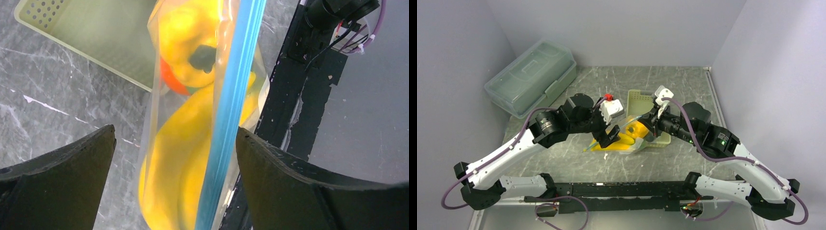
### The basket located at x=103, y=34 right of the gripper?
no

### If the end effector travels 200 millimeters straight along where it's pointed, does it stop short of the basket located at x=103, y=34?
yes

